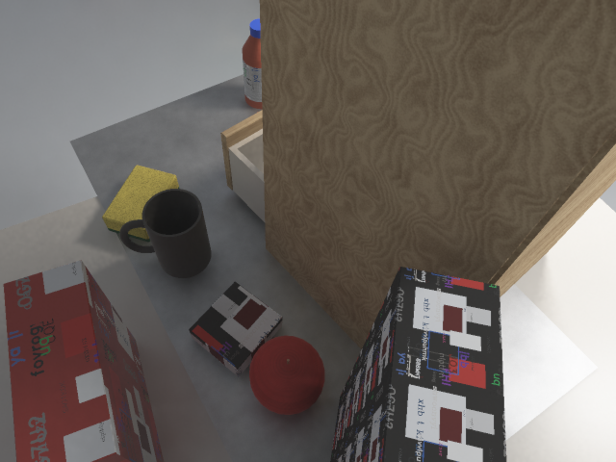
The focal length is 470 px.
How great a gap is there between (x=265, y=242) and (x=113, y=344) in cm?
27.4

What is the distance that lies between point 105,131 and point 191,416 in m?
0.483

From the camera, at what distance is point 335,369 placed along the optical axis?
55.6 cm

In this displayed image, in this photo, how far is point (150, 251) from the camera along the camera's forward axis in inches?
23.57

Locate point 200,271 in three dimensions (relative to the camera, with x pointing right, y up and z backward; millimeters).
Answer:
(-143, -55, -614)

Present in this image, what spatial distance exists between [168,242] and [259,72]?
0.342 meters

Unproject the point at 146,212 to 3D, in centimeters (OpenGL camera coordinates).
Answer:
(-19.4, 2.3, -54.9)

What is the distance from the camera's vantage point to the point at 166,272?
23.97 inches

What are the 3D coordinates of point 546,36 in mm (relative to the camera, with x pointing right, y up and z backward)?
(102, 84, -209)

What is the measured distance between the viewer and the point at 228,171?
2.120 feet

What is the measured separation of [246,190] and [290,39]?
1.018 ft

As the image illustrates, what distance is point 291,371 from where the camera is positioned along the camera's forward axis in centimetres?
47.5

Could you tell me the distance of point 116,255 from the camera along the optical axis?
62.4cm

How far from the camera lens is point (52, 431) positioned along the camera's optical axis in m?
0.319

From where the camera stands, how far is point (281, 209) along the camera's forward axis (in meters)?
0.527

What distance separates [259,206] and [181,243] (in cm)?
13.3

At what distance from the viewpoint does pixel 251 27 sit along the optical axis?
69.2 centimetres

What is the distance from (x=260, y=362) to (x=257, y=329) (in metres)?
0.063
